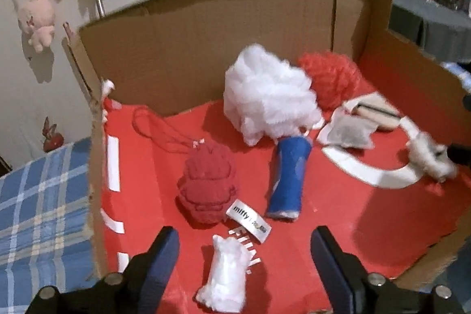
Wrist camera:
Prompt: A tool is carried from the blue roll straight over to the red plush. Does it head left or right in the picture?
Response: left

Prompt: Sorting the blue roll and the red plush by pixel x in ascending order, which comes first, the blue roll or the red plush?
Response: the red plush

Prompt: With y measured upward from the image's bottom edge, is the y of the red plush less than the y of the red pouf?
Response: yes

